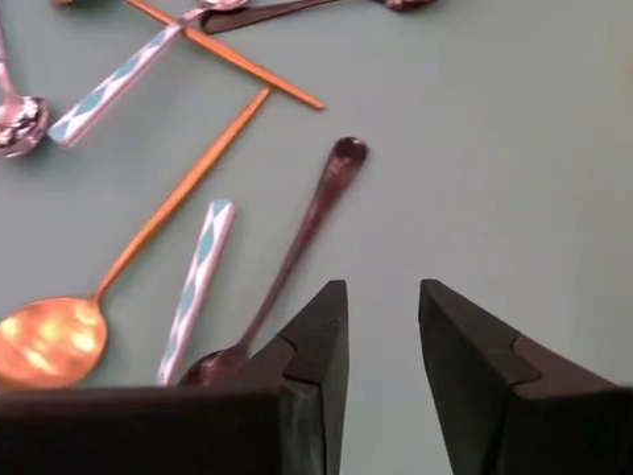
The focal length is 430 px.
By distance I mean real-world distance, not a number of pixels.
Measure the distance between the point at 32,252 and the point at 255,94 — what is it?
15.3cm

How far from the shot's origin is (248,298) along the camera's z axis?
0.23 m

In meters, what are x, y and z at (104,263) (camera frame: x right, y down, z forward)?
(-0.114, 0.014, 0.238)

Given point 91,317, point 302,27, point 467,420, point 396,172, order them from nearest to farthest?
point 467,420, point 91,317, point 396,172, point 302,27

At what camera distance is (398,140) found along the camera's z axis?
252 millimetres

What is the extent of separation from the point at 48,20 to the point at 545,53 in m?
0.32

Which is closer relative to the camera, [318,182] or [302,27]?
[318,182]

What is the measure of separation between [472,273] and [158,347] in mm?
169

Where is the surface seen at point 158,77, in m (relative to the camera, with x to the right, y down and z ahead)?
(-0.097, -0.099, 0.271)

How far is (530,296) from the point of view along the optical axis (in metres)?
0.22

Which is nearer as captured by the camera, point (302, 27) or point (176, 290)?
point (176, 290)

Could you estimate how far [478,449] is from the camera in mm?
71

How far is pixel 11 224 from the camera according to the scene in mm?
247

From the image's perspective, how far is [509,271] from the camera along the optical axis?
0.745ft

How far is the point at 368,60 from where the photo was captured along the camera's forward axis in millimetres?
269

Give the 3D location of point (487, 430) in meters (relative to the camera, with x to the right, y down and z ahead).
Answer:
(0.028, 0.031, 0.068)

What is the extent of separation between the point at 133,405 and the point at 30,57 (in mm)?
320

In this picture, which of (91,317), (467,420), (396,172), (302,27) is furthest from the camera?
(302,27)

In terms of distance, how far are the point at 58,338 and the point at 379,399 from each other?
156 millimetres

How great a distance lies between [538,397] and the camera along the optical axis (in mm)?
55

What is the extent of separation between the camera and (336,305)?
0.09 metres

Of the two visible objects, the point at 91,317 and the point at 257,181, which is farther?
the point at 257,181

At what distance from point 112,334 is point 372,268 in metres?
0.14
